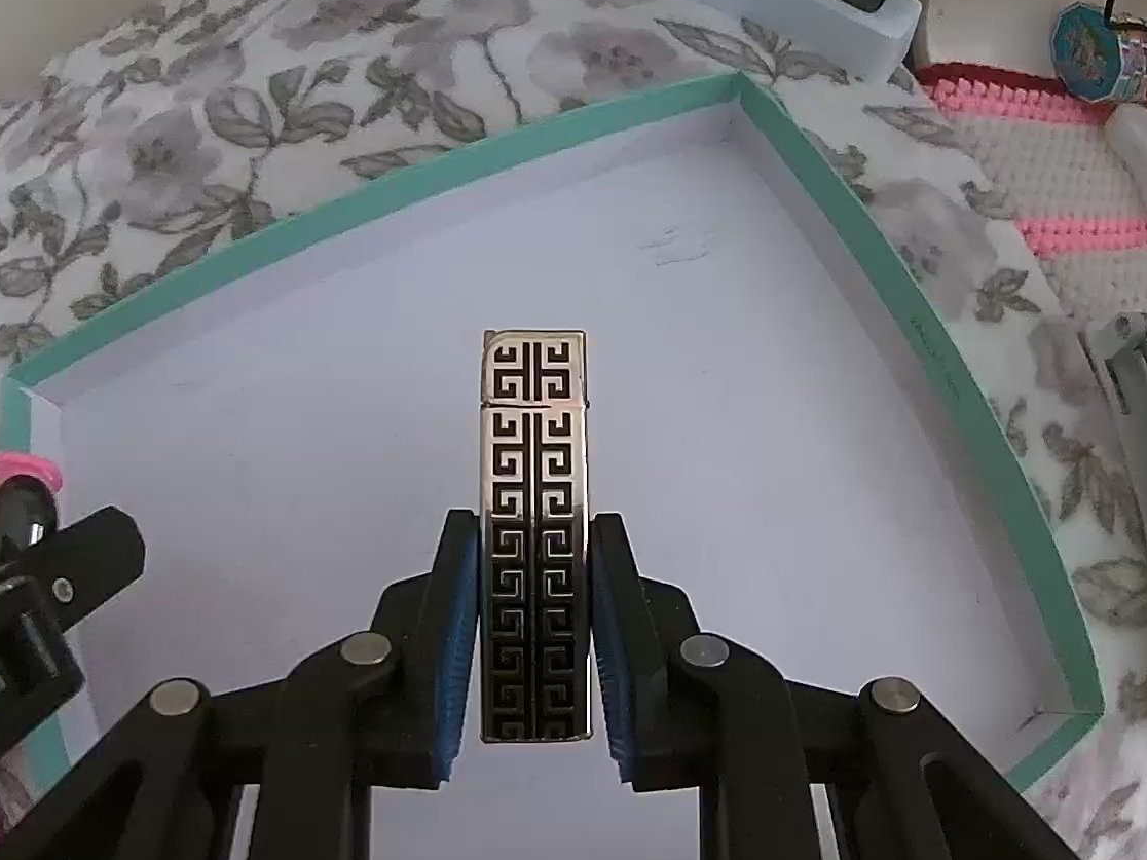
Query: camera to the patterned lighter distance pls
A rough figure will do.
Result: around 4 inches
